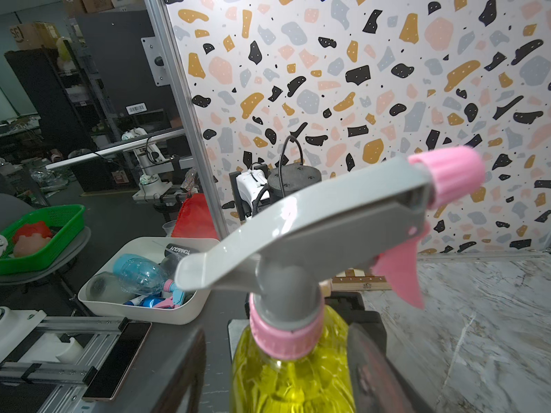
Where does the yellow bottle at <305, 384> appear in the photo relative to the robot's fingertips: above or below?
Below.
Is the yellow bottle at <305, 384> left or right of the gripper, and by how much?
1.2 centimeters right.
